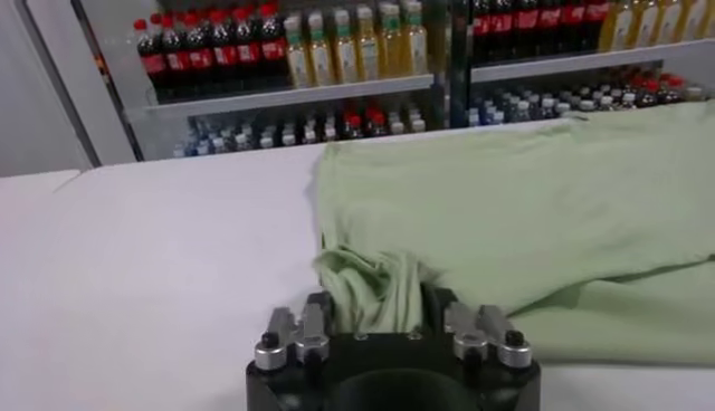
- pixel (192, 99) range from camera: 113 cm.
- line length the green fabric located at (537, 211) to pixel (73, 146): 218 cm.
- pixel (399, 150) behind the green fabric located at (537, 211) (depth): 11 cm.
